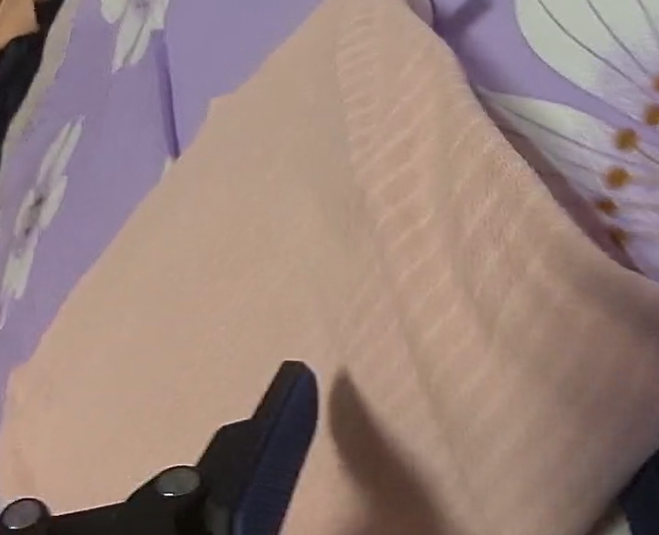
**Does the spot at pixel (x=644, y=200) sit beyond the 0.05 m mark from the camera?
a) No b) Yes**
b

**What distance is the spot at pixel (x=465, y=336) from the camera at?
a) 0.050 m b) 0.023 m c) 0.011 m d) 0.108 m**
d

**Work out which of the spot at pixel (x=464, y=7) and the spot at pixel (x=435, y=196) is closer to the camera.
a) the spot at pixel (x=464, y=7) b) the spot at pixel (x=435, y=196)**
b

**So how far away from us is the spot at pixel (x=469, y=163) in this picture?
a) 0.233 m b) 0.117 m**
b

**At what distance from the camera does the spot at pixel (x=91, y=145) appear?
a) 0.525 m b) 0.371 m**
a

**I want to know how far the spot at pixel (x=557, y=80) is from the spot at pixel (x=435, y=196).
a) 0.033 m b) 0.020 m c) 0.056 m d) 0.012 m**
c

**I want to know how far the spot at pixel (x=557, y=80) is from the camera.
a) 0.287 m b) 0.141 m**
b

